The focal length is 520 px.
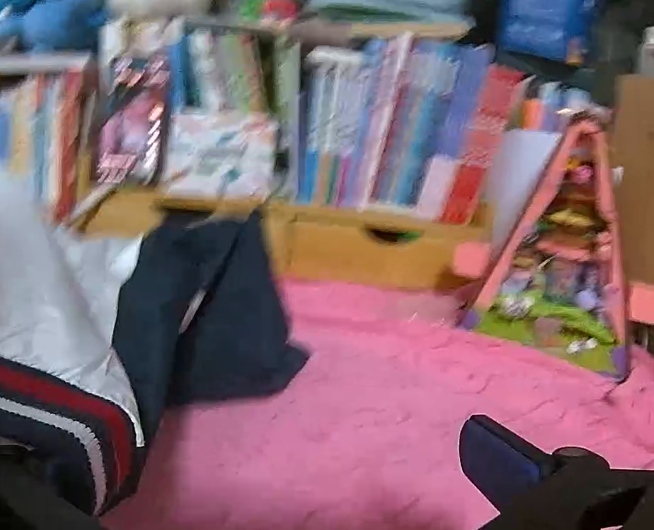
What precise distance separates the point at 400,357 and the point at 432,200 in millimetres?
281

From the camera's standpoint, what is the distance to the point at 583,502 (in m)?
0.07

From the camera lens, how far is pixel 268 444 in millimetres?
300

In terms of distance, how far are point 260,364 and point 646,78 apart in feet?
1.85

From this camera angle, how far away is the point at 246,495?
25.1cm

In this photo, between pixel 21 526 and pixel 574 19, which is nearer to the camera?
pixel 21 526

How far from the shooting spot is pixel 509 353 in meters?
0.47

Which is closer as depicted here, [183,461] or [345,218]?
[183,461]

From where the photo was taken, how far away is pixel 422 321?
51.2 centimetres

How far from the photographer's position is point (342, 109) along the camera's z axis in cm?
60.1

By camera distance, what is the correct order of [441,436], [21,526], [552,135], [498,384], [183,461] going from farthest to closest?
[552,135] → [498,384] → [441,436] → [183,461] → [21,526]

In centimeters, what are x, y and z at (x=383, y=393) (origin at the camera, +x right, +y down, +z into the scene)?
(4.2, 9.4, 38.0)

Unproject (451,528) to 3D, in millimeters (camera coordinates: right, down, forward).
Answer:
(66, 134, 245)

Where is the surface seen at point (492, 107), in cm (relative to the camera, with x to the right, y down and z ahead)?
(21.2, -20.2, 63.5)

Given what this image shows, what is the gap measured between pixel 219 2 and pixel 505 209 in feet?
1.48

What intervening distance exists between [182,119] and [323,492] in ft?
1.43

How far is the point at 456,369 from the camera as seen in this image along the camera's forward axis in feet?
1.42

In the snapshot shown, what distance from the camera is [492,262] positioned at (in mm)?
510

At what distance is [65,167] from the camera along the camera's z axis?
0.56m

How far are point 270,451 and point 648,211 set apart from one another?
1.626 ft

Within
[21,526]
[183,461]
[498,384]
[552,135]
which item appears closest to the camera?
[21,526]

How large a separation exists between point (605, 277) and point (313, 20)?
45.2 centimetres

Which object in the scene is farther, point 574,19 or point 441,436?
point 574,19
